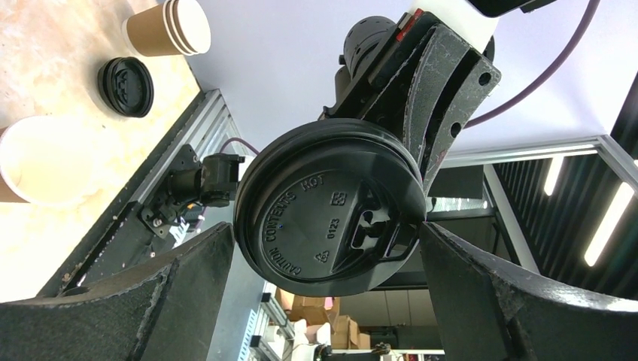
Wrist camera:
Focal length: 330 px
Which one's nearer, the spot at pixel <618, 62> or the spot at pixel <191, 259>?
The spot at pixel <191, 259>

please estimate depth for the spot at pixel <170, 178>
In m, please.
About 0.592 m

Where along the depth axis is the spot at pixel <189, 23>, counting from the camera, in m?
About 0.520 m

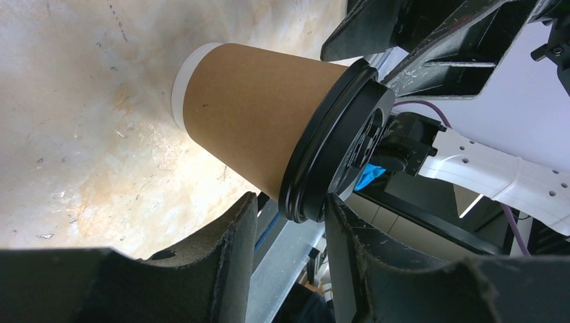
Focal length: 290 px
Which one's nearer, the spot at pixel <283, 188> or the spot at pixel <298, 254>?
The spot at pixel <283, 188>

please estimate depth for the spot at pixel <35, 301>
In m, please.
About 0.030 m

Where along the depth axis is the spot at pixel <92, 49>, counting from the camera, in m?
About 0.116 m

